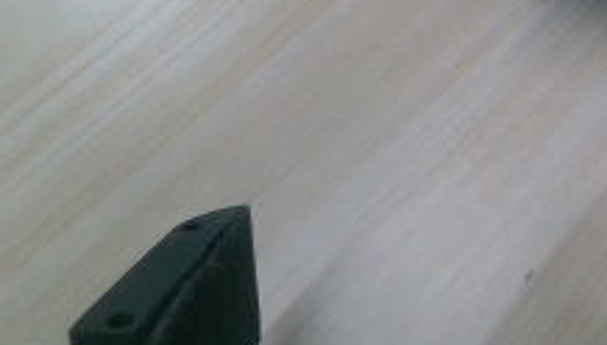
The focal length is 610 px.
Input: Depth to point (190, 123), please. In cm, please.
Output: 14.6 cm
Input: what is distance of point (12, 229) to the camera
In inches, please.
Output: 5.5 in
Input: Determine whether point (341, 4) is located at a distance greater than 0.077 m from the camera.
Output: yes
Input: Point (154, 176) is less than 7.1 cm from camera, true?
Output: no
